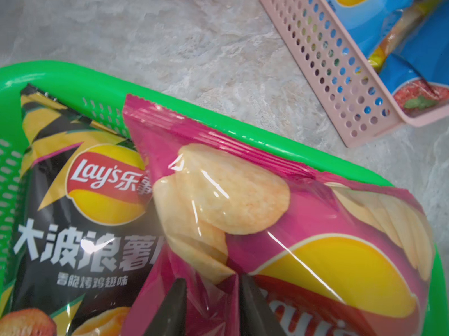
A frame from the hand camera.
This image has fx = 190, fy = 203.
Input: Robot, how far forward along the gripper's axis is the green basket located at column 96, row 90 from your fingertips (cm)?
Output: roughly 10.0 cm
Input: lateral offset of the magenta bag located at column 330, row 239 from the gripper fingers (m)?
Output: right: 0.052 m
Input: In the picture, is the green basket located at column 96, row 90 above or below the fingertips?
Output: above
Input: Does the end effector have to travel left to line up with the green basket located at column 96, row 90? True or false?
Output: true
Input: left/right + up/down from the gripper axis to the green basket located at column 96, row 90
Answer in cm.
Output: left: 9.4 cm; up: 7.9 cm
